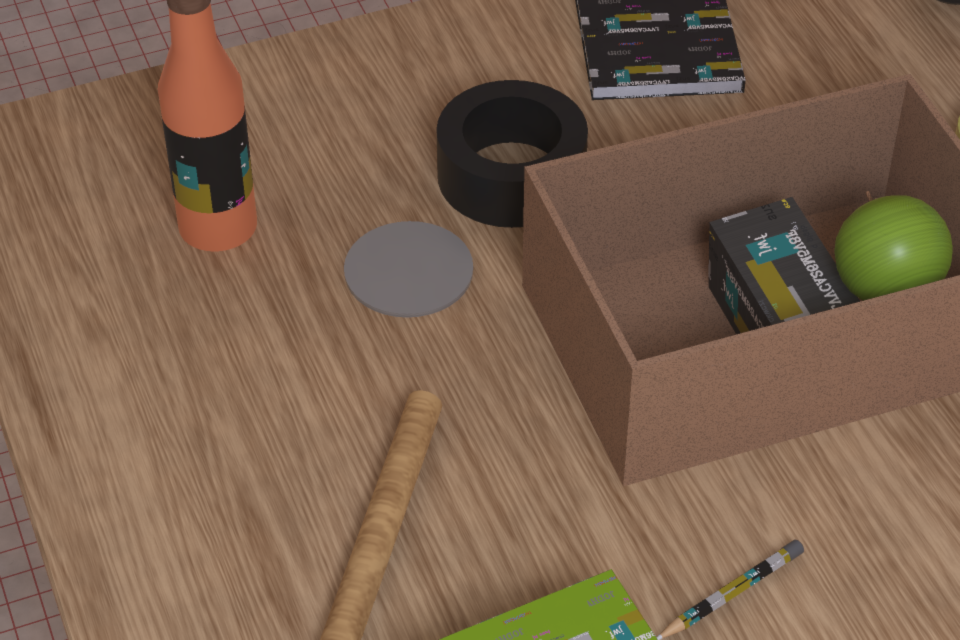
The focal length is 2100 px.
[INFO] 3D distance between pixel <286, 508> and the coaster at <408, 269>: 0.8 feet.
[INFO] estimated 3D distance, pixel <354, 145> to pixel <301, 438>: 1.0 feet.
[INFO] spatial distance the pencil at <733, 588> to pixel <717, 42>: 1.8 feet.
